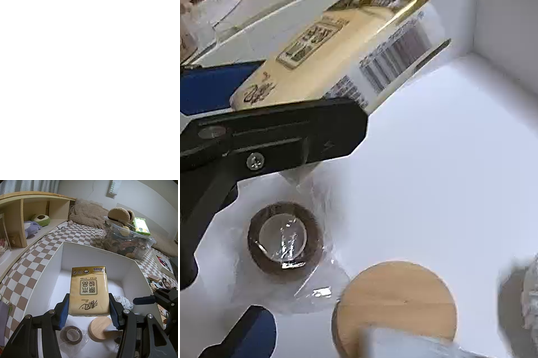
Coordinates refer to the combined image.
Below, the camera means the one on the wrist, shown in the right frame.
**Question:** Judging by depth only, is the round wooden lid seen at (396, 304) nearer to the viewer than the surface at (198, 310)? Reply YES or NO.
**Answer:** YES

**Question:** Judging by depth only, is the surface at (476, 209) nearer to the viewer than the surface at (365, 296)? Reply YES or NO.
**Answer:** NO

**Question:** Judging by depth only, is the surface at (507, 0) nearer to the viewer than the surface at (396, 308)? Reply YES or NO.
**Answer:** NO

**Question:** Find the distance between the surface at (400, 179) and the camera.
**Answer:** 24.0 cm

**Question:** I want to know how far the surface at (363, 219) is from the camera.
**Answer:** 23.0 cm

